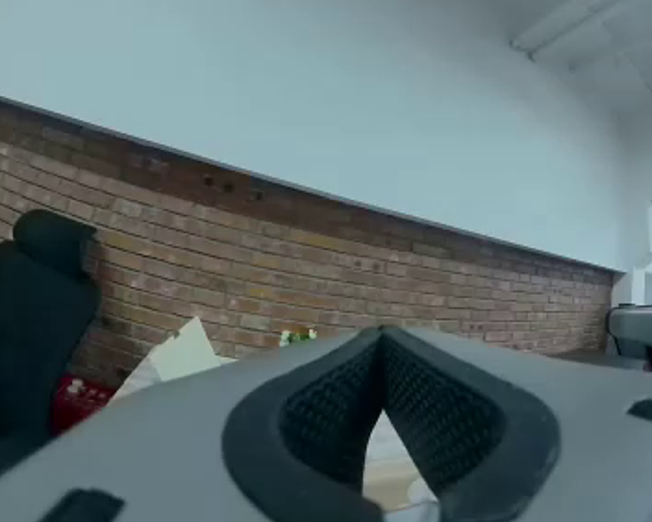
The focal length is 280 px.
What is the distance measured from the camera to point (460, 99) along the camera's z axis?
1124 millimetres

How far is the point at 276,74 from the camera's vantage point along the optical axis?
891mm

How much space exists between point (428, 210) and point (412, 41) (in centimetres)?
84.6

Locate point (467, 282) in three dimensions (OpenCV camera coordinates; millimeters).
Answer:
(714, 132, 1336)

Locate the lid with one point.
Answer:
[176,352]

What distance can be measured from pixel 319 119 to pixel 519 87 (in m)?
1.37

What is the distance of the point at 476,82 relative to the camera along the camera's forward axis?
1155 millimetres

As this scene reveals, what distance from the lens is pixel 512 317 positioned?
144.6 cm

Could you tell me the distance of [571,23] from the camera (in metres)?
0.90

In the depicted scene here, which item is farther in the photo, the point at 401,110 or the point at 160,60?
the point at 401,110

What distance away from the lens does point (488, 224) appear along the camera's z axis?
1193 millimetres

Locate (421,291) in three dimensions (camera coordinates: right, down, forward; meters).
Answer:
(0.434, 0.152, 1.262)

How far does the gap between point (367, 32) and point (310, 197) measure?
0.80 m

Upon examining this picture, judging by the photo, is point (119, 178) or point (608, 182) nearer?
point (119, 178)

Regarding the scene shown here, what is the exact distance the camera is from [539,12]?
1.15 metres

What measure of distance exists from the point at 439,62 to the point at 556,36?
3.336 feet

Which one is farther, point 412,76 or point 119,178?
point 412,76

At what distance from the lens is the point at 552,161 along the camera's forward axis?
53.33 inches
